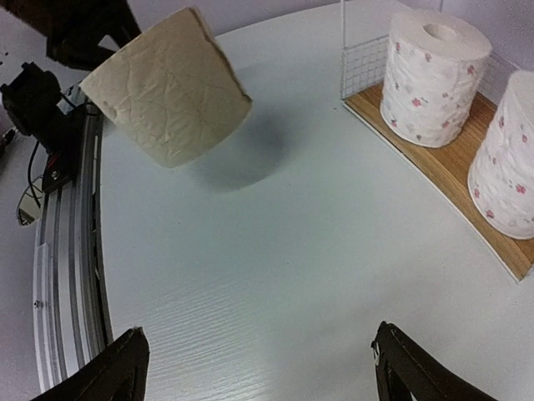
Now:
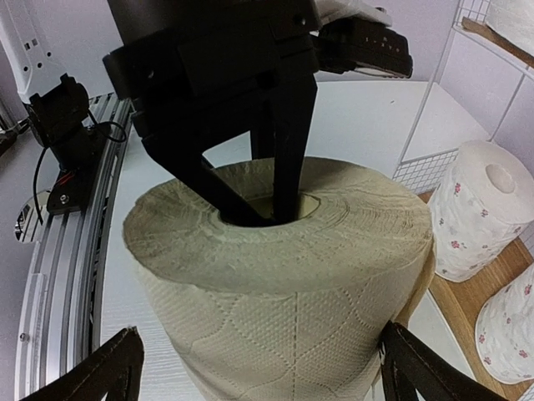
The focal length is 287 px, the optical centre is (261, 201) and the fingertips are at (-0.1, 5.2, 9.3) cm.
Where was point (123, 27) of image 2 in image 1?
out of view
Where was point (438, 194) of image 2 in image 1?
[387, 64]
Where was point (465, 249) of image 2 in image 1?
[427, 104]
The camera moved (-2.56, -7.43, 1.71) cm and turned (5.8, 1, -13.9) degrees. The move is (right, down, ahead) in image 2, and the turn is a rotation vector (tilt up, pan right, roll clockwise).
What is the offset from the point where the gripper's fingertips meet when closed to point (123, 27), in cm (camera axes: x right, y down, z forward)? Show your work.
In image 1: out of view, so can't triangulate
Depth by eye ~ 8.3 cm
Right of the camera ~ -5.0 cm
Down from the camera ~ -6.4 cm
Offset = (right, down, depth) - fingertips = (-5.0, -6.4, 8.3) - (-0.1, 5.2, 9.3) = (-4.9, -11.6, -1.0) cm
If I closed now, would that point be between the fingertips? no
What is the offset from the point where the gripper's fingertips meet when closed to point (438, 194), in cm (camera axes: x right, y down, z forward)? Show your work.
In image 1: (387, 64)
Lens distortion: too large to triangulate
Depth by eye ~ 25.6 cm
Right of the camera ~ 18.2 cm
Down from the camera ~ -0.7 cm
Offset = (right, down, depth) - fingertips = (18.2, -0.7, 25.6) - (-0.1, 5.2, 9.3) = (18.3, -5.9, 16.3) cm
If I closed now, would that point be between the fingertips? no
